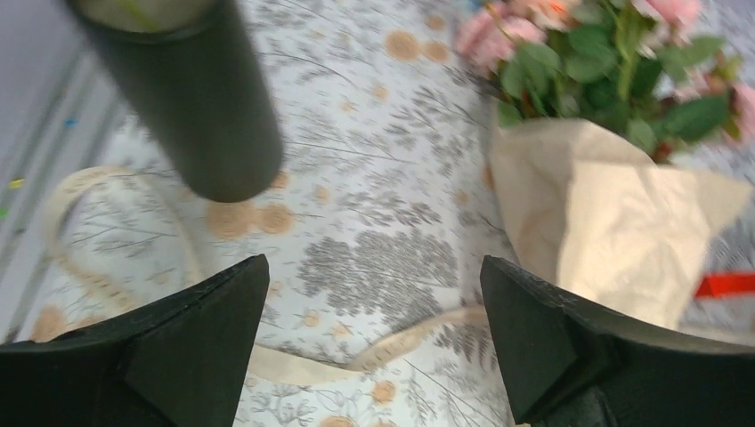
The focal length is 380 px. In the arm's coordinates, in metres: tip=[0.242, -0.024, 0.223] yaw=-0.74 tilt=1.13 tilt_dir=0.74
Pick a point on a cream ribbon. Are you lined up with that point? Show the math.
Cream ribbon: at (279, 366)
Going straight down, the gripper lands at: (329, 294)
Offset right in the image ≈ -0.042 m
Offset up in the image ≈ -0.063 m
Image right, in the arm's axes = (cos(yaw), sin(yaw)) = (cos(-0.74), sin(-0.74)) = (0.738, -0.674)
Image up, in the arm's axes = (-sin(yaw), cos(yaw)) = (0.674, 0.738)
Move = offset right × image right + offset up × image up = -0.042 × (0.738, -0.674) + (-0.063) × (0.674, 0.738) = (-0.073, -0.018) m
Goal = tip + move = (0.242, -0.024) + (-0.073, -0.018) = (0.169, -0.042) m
Length of the move = √((-0.073)² + (-0.018)²) = 0.075 m
Lined up (within 0.02 m)? 0.075 ≥ 0.02, so no
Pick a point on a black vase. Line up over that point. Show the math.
Black vase: at (184, 67)
Going straight down, the gripper lands at: (329, 294)
Offset right in the image ≈ -0.086 m
Offset up in the image ≈ 0.092 m
Image right, in the arm's axes = (cos(yaw), sin(yaw)) = (cos(-0.74), sin(-0.74)) = (0.738, -0.674)
Image up, in the arm's axes = (-sin(yaw), cos(yaw)) = (0.674, 0.738)
Move = offset right × image right + offset up × image up = -0.086 × (0.738, -0.674) + 0.092 × (0.674, 0.738) = (-0.001, 0.126) m
Goal = tip + move = (0.242, -0.024) + (-0.001, 0.126) = (0.241, 0.102) m
Length of the move = √((-0.001)² + 0.126²) = 0.126 m
Lined up before the move (within 0.02 m)? 0.126 ≥ 0.02, so no
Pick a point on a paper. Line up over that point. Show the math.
Paper: at (614, 218)
Going straight down, the gripper lands at: (329, 294)
Offset right in the image ≈ 0.210 m
Offset up in the image ≈ 0.055 m
Image right, in the arm's axes = (cos(yaw), sin(yaw)) = (cos(-0.74), sin(-0.74)) = (0.738, -0.674)
Image up, in the arm's axes = (-sin(yaw), cos(yaw)) = (0.674, 0.738)
Move = offset right × image right + offset up × image up = 0.210 × (0.738, -0.674) + 0.055 × (0.674, 0.738) = (0.192, -0.101) m
Goal = tip + move = (0.242, -0.024) + (0.192, -0.101) = (0.434, -0.125) m
Length of the move = √(0.192² + (-0.101)²) = 0.217 m
Lined up before the move (within 0.02 m)? 0.217 ≥ 0.02, so no
